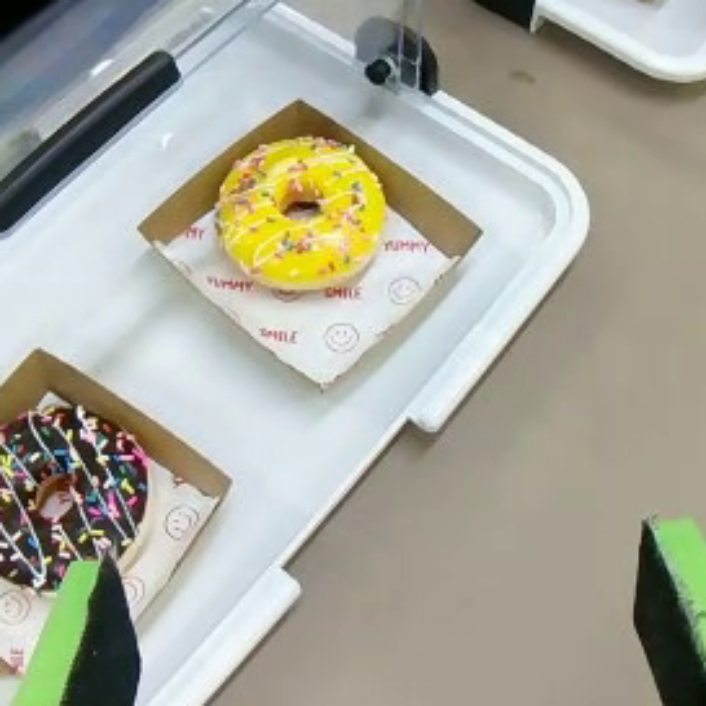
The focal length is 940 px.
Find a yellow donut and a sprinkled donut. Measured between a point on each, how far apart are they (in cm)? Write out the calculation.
Yellow donut: at (324, 246), depth ≈ 49.1 cm
Sprinkled donut: at (58, 482), depth ≈ 42.1 cm
Gap in the image plane ≈ 16.8 cm
Depth gap = 49.1 - 42.1 = 7.0 cm
Total distance = sqrt(gap in the image plane^2 + depth gap^2) = sqrt(16.8^2 + 7.0^2) = 18.2 cm
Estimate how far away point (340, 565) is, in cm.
44.7
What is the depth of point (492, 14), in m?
0.632
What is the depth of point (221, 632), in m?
0.405
